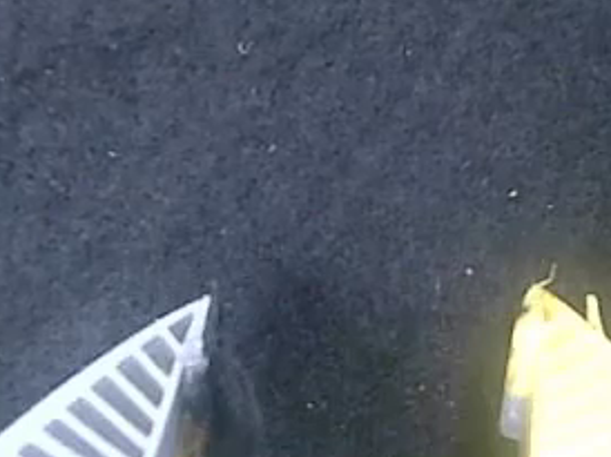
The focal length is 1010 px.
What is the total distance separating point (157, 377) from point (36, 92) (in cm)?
4.5

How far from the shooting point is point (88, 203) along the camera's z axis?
0.435ft

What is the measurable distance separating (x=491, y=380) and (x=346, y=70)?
1.81 inches

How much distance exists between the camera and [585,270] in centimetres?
13.5

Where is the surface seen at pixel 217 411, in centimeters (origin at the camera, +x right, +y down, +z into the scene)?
(-1.1, 2.4, 13.4)

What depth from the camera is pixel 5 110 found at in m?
0.131

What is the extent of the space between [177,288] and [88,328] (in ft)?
0.041

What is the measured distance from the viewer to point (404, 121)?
13.6cm

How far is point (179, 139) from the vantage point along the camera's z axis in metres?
0.133

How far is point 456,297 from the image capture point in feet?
0.446

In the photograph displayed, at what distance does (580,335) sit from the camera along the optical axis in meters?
0.116

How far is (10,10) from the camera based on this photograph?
5.16 inches

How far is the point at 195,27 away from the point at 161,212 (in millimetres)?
25

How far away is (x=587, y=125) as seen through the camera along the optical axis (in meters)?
0.136

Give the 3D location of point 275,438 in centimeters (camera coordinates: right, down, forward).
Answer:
(-0.4, 2.8, 13.5)

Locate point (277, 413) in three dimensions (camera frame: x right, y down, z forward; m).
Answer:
(-0.004, 0.024, 0.135)

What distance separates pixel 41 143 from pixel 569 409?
0.241ft
